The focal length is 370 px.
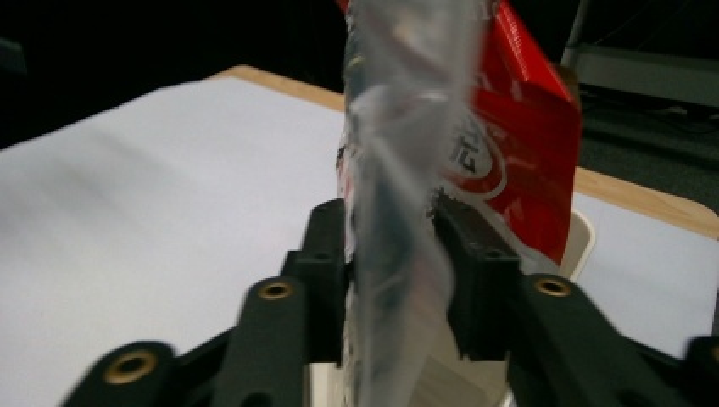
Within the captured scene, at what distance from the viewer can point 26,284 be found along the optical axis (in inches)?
13.10

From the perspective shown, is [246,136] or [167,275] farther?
[246,136]

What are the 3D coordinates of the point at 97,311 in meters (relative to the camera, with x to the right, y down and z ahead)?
(-0.218, 0.090, 0.304)

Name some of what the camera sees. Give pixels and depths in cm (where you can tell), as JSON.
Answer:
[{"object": "bag", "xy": [399, 170]}, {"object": "red packet", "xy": [529, 170], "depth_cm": 14.2}, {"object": "tray", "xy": [584, 241], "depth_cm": 20.9}]

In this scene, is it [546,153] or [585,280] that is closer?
[546,153]

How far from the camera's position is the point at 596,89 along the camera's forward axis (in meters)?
1.800

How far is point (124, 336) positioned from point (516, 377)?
309 millimetres

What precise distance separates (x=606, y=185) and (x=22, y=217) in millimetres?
643

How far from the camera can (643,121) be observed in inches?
66.65

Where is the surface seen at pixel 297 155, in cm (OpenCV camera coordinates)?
(-7.7, -6.1, 46.3)

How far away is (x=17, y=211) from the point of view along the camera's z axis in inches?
16.30

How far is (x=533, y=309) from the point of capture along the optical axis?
6.3 cm

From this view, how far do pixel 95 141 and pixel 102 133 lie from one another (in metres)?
0.025

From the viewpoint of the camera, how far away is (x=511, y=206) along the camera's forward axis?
153 millimetres

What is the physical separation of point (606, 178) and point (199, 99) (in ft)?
1.964

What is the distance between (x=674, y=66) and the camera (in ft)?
4.271

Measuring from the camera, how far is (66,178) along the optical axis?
457 millimetres

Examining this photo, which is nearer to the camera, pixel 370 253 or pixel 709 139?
pixel 370 253
